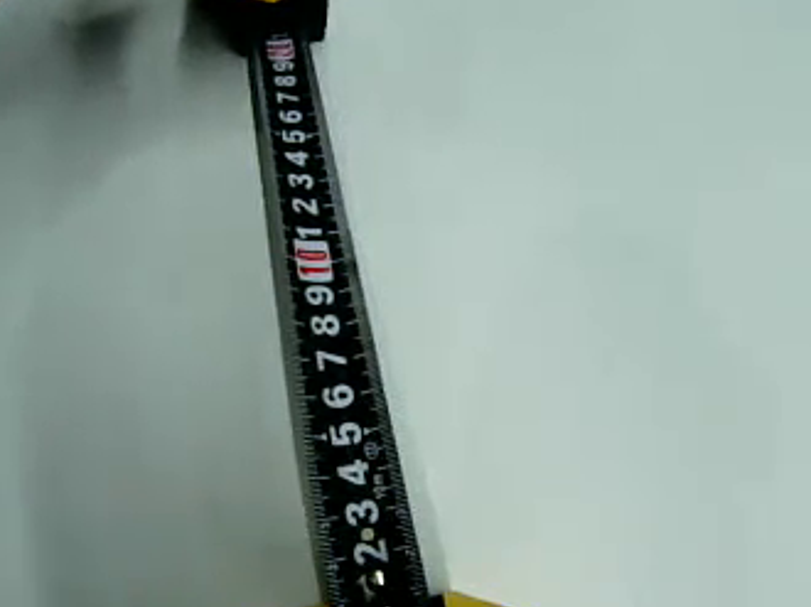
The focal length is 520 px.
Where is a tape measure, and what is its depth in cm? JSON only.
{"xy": [352, 485], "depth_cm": 11.3}
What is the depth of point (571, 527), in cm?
13.1
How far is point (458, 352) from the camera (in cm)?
14.6
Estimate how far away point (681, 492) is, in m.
0.133
